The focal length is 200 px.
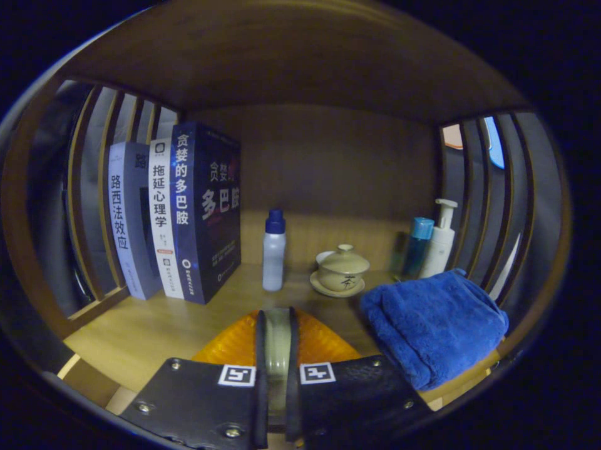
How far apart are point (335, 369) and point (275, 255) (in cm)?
23.0

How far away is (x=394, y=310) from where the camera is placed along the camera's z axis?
17.7 centimetres

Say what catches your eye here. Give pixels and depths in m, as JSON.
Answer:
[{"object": "saucer", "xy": [339, 294], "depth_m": 0.278}, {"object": "teal-capped bottle", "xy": [417, 247], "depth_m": 0.305}, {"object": "orange plate", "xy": [235, 342], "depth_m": 0.081}, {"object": "blue cap", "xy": [275, 224], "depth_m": 0.278}, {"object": "wooden countertop", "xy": [141, 337], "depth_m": 0.142}, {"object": "folded blue towel", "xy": [435, 325], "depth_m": 0.144}]

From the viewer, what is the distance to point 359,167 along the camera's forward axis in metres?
0.355

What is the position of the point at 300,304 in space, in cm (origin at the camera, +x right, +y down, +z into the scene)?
(0.3, 12.8, 27.1)

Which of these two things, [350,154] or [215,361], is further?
[350,154]

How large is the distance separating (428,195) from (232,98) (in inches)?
17.19

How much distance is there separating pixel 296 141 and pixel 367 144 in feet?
0.439

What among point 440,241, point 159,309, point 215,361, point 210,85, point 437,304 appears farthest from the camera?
point 440,241

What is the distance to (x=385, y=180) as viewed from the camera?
36.0 cm

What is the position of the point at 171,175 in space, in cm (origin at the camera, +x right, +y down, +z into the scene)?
(-14.6, -6.8, 19.7)

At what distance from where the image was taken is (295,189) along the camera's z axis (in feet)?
1.193

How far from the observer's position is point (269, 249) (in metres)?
0.278

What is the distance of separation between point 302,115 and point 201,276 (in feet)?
1.153

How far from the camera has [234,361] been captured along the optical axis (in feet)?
0.210

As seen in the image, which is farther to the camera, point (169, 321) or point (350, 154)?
point (350, 154)

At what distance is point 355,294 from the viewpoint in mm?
300

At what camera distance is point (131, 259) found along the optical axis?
0.193 meters
